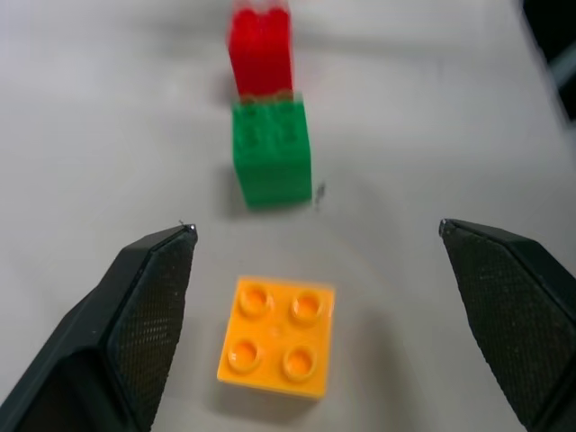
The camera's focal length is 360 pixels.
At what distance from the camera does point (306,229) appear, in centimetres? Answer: 15.3
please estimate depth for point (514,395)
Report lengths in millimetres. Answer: 71
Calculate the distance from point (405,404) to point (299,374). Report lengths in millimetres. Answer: 44
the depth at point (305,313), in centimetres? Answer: 10.7
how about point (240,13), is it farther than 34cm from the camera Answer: No.
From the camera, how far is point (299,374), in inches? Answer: 3.8
